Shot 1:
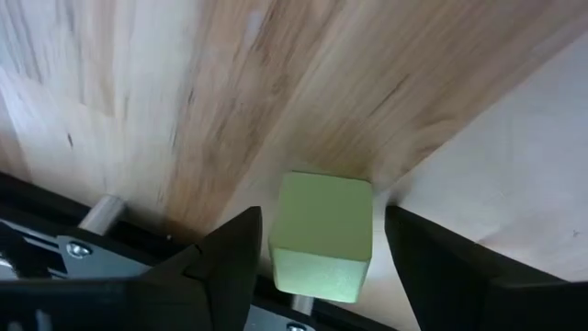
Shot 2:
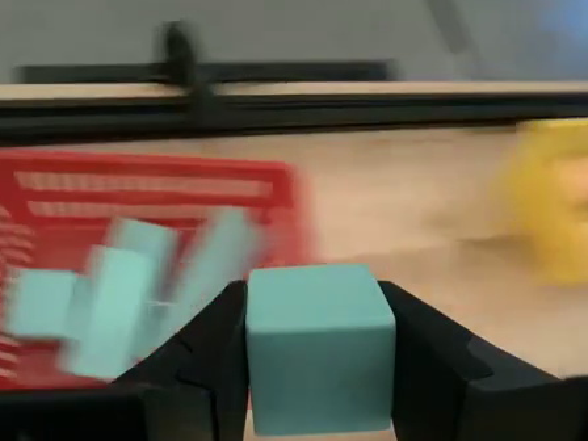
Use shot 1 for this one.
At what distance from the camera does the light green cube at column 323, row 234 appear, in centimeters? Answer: 9
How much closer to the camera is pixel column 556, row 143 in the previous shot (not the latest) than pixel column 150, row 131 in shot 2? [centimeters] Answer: 19
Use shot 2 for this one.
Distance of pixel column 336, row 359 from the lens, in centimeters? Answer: 8
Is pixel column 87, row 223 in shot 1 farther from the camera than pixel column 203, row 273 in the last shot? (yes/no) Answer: No.
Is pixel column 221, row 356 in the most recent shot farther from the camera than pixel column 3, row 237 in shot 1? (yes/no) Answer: No.
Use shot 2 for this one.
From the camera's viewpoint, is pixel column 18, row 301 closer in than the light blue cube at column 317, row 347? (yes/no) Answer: No.
